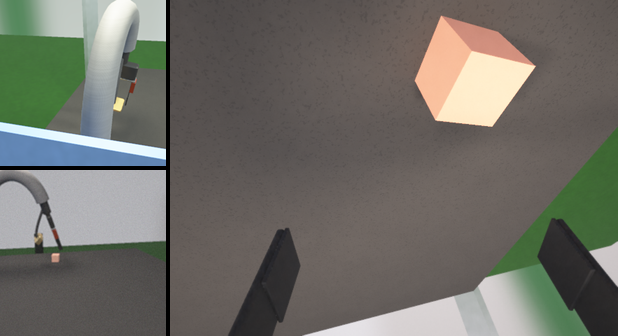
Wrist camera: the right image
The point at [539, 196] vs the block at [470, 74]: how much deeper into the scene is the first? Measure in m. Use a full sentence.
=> The difference in camera distance, the point at [539, 196] minus the block at [470, 74], is 0.21 meters.
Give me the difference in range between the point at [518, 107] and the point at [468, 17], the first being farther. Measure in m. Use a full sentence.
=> The additional distance from the camera to the point at [518, 107], beyond the point at [468, 17], is 0.06 meters.
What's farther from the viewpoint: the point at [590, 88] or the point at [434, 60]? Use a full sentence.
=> Between the point at [590, 88] and the point at [434, 60], the greater distance from the camera belongs to the point at [590, 88].
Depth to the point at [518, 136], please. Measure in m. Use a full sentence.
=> The point at [518, 136] has a depth from the camera of 0.23 meters.
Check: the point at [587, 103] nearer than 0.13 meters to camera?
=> No
